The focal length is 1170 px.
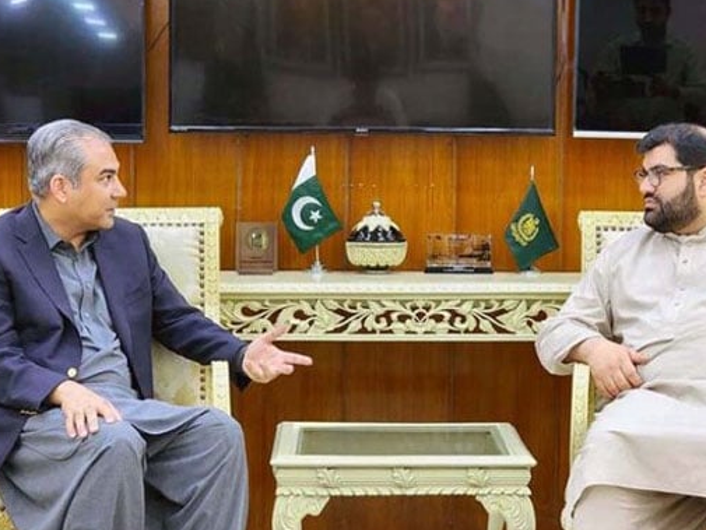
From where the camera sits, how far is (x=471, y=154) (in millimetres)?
3595

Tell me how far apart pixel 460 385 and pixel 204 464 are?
123 cm

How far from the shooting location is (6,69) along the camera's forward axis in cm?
341

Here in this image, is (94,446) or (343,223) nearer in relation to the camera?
(94,446)

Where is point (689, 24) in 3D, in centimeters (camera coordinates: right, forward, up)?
(100, 344, 72)

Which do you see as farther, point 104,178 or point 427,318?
point 427,318

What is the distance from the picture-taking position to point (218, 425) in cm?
265

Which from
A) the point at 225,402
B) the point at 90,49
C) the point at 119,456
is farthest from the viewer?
the point at 90,49

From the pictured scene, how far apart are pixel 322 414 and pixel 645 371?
119 cm

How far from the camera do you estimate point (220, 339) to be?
284 cm

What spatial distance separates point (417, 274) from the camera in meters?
3.42

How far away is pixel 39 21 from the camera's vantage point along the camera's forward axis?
3.40 m

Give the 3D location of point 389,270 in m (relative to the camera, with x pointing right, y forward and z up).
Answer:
(0.11, 3.47, -0.02)

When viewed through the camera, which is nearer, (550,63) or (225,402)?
(225,402)

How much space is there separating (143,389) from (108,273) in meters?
0.29

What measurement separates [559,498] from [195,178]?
59.8 inches

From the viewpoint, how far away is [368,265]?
3413mm

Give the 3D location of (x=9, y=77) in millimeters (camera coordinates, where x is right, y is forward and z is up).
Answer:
(-990, 3411, 540)

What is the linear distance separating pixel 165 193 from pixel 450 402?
1.09m

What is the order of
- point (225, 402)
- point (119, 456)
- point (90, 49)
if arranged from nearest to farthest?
point (119, 456) → point (225, 402) → point (90, 49)

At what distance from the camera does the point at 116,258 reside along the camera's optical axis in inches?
111

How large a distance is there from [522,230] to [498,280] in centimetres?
21

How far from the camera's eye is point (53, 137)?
2.70 m
